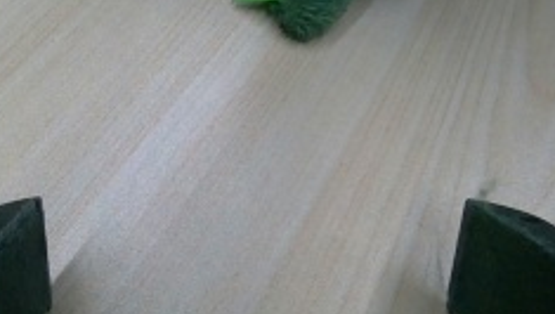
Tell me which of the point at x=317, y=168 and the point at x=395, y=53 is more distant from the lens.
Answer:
The point at x=395, y=53 is more distant.
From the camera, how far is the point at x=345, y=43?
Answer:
Its depth is about 0.143m.
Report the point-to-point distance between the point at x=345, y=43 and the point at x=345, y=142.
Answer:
I get 0.032m.
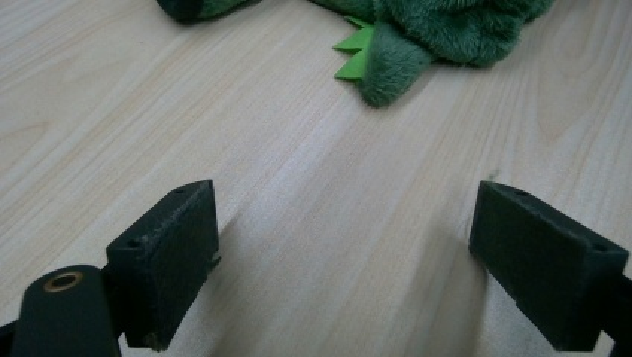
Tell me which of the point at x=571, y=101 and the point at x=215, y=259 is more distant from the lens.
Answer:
The point at x=571, y=101 is more distant.
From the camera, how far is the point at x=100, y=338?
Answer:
Its depth is about 0.044m.
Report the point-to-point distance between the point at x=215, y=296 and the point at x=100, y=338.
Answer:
I get 0.054m.
